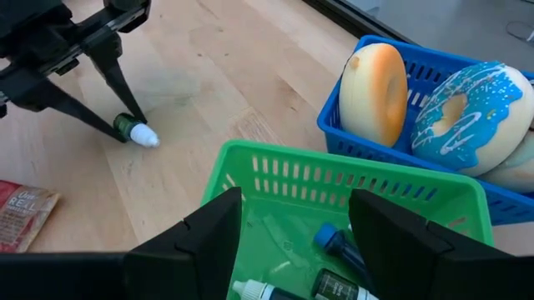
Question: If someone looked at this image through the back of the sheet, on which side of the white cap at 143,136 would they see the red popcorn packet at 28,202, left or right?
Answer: right

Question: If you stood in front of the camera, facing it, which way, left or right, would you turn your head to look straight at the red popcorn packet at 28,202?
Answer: right

